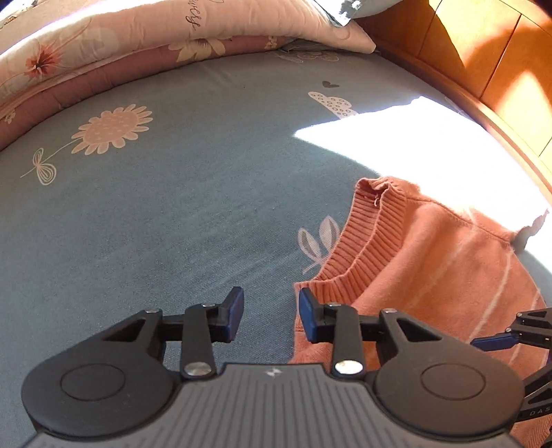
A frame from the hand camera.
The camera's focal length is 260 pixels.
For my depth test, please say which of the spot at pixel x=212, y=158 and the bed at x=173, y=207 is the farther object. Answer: the spot at pixel x=212, y=158
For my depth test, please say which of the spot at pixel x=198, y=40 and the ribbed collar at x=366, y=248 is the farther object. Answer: the spot at pixel x=198, y=40
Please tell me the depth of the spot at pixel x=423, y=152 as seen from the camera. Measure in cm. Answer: about 38.3 cm
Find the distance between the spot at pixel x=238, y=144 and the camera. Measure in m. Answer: about 0.330 m
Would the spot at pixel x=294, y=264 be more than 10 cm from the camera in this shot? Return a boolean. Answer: true
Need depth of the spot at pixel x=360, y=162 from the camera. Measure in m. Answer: about 0.336 m
